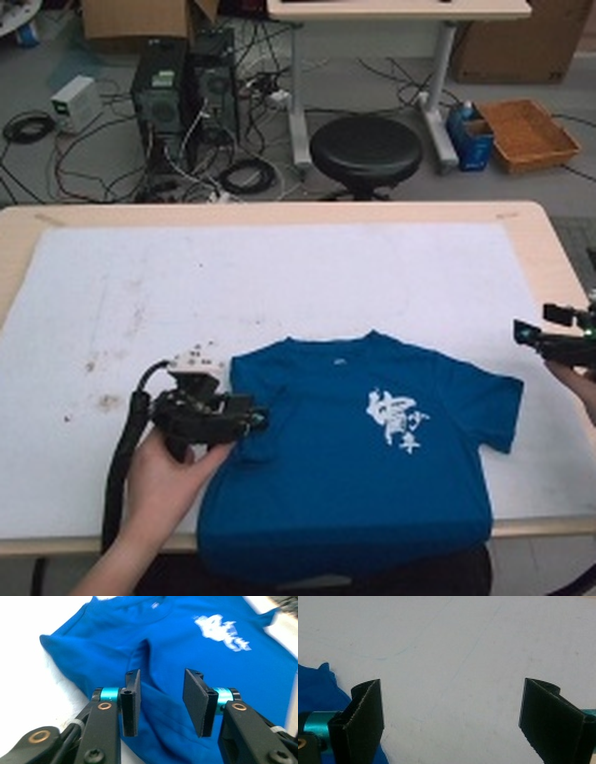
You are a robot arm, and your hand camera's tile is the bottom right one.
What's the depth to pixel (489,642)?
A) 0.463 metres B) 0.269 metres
B) 0.269 metres

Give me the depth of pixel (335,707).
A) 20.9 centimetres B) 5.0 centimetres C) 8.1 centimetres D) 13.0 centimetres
A) 20.9 centimetres

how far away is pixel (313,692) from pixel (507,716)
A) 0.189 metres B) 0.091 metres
A) 0.189 metres

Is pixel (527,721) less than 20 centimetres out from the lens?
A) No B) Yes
B) Yes

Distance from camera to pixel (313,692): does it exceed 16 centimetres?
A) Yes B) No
A) Yes

